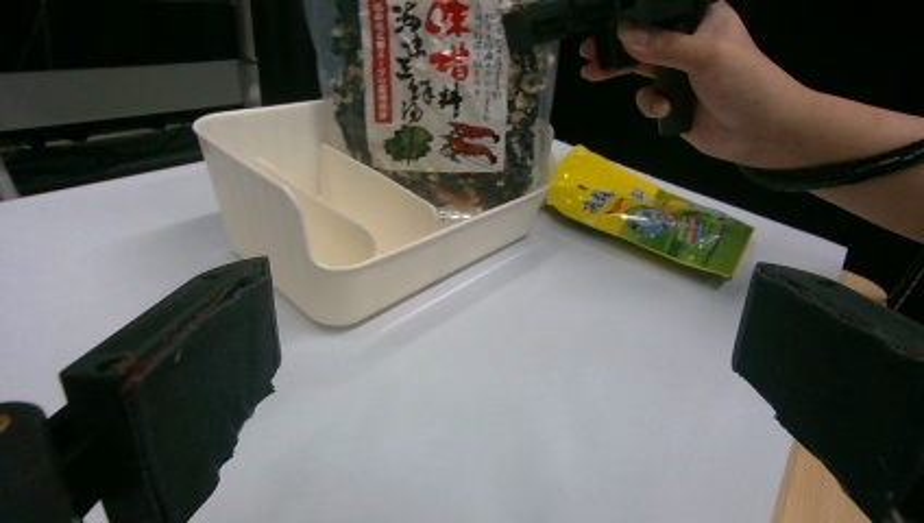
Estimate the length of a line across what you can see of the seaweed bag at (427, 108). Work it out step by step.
True size ≈ 15.8 cm
Edge pixels: (334, 108), (550, 108)
Size in the image = 550 - 334 = 216 px
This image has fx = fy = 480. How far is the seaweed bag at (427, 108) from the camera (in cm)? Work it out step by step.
Distance from the camera = focal length · true size / size in the image = 480 · 15.8 / 216 = 35.1 cm
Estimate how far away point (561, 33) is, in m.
0.305
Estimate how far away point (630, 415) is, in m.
0.261
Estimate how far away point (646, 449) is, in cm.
24.3
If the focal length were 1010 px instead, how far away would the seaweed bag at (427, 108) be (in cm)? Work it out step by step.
Distance from the camera = focal length · true size / size in the image = 1010 · 15.8 / 216 = 73.9 cm
